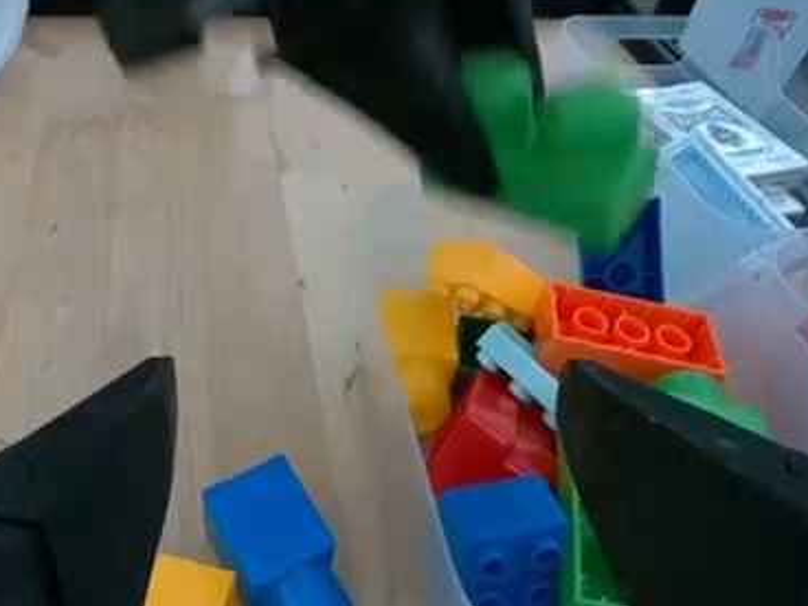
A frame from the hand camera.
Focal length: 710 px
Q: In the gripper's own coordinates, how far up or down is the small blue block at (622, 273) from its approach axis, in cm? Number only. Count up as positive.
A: -5.1
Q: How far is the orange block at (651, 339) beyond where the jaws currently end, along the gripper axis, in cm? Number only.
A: 14.7
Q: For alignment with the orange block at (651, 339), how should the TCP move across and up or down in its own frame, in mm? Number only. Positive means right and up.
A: (119, -65)
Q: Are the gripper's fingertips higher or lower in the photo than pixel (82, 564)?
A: higher
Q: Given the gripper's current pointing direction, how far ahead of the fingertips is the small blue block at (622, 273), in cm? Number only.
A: 18.1
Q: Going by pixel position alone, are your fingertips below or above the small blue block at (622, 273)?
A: below
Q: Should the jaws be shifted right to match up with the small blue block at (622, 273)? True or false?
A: true
